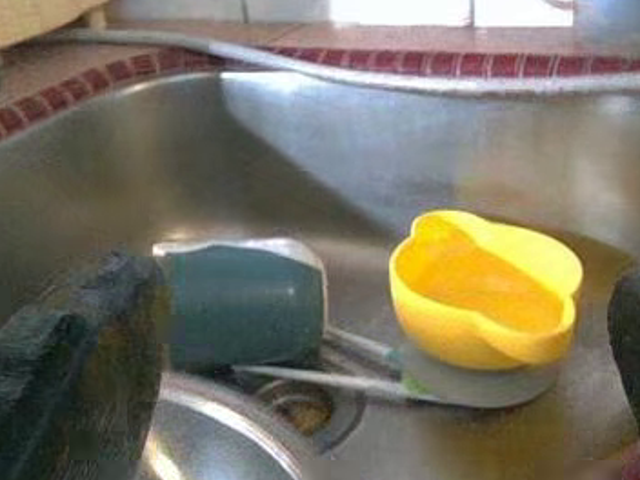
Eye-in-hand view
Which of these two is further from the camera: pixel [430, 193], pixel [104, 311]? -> Pixel [430, 193].
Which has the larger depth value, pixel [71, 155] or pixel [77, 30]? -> Pixel [77, 30].
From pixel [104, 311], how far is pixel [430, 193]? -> Around 429 mm.
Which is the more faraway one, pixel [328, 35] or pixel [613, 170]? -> Pixel [328, 35].
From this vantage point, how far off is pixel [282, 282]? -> Around 440 mm.
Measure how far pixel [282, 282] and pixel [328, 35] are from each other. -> Around 209 mm.
